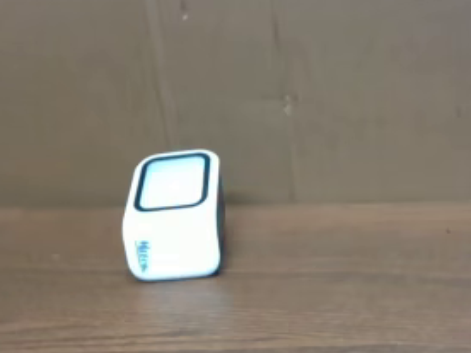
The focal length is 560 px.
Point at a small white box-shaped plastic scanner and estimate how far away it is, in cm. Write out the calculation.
Location: (174, 198)
Endpoints: (125, 215), (222, 215)
Span in pixels = 222 − 125 = 97 px
Real span ≈ 9.2 cm
Depth = focal length × real span ÷ span in pixels = 560 × 9.2 ÷ 97 = 53.1 cm
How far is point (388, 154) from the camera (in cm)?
59.7
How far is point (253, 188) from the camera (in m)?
0.666
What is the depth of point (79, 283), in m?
0.549
